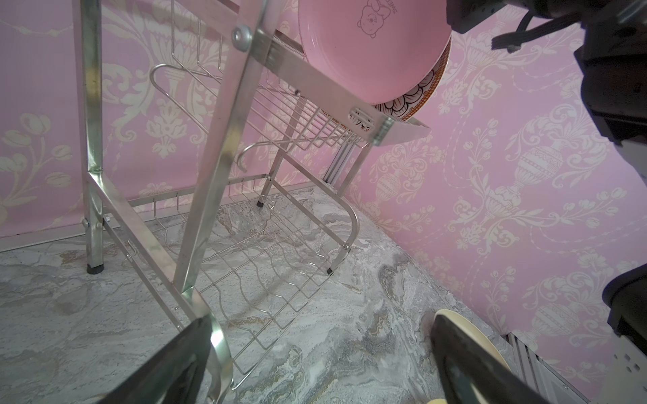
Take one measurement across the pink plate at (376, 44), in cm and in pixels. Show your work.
Real span: about 18.6 cm
Edge pixels: (304, 52), (442, 52)
Span in the image = 442 - 304 = 138 px
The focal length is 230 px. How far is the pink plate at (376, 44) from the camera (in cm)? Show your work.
Distance from the camera = focal length * real span / span in the image = 230 * 18.6 / 138 = 31.0 cm
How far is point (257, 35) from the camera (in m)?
0.098
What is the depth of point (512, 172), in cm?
61.6
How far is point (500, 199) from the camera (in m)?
0.640
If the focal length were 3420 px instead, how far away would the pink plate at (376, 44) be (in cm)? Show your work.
Distance from the camera = focal length * real span / span in the image = 3420 * 18.6 / 138 = 461.0 cm
